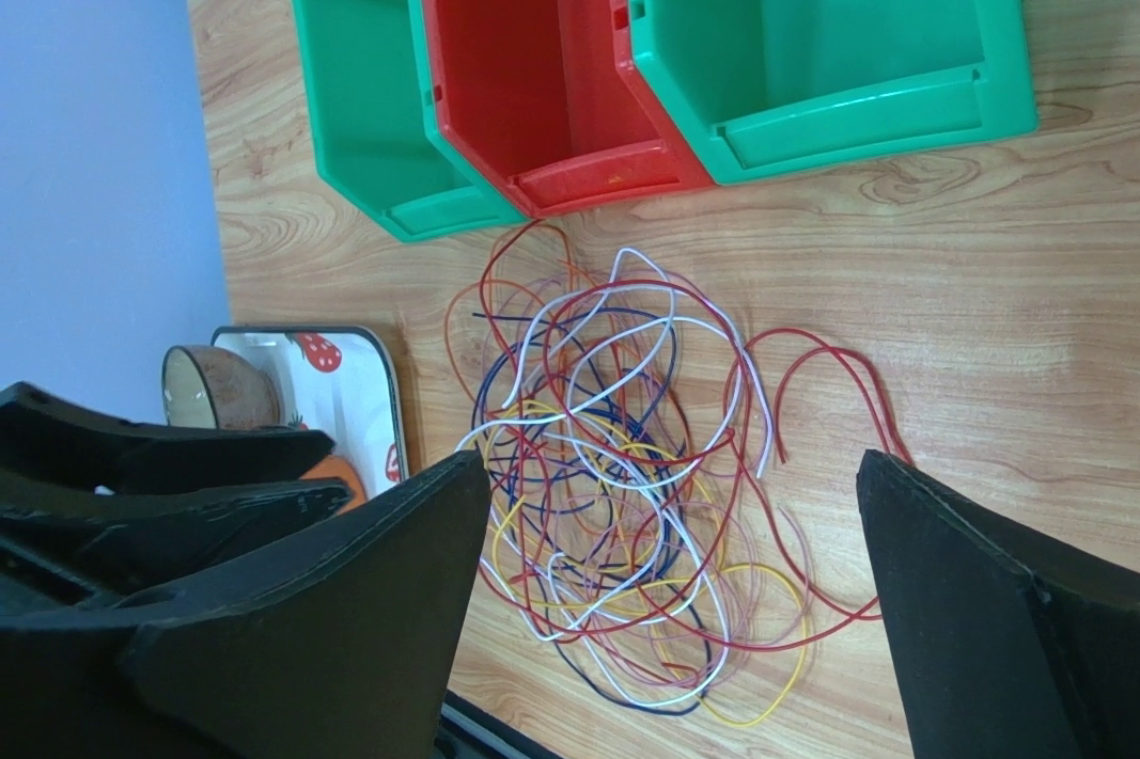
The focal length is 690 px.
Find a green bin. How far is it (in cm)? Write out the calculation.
Pixel: (899, 94)
Endpoints: (655, 91), (1032, 91)
Apparent size = 1032 - 655 = 377 px
Actual size: about 12.3 cm
Distance = focal length * actual size / apparent size = 690 * 12.3 / 377 = 22.5 cm
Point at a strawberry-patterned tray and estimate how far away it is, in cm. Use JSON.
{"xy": [328, 366], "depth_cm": 57.8}
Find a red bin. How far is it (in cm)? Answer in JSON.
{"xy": [551, 115], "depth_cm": 35.6}
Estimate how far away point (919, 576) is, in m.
0.110
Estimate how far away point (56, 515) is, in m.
0.237
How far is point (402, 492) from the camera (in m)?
0.113
